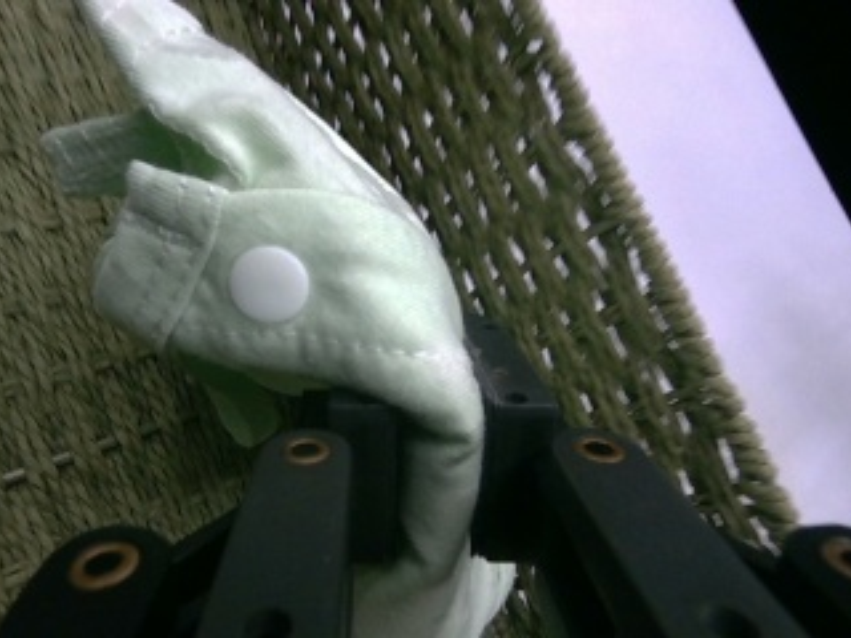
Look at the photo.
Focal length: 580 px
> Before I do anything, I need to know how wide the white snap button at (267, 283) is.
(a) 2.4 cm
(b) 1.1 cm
b
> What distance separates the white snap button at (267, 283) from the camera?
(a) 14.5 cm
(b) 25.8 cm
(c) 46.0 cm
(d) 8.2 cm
d
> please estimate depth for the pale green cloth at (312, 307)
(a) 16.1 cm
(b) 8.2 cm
b
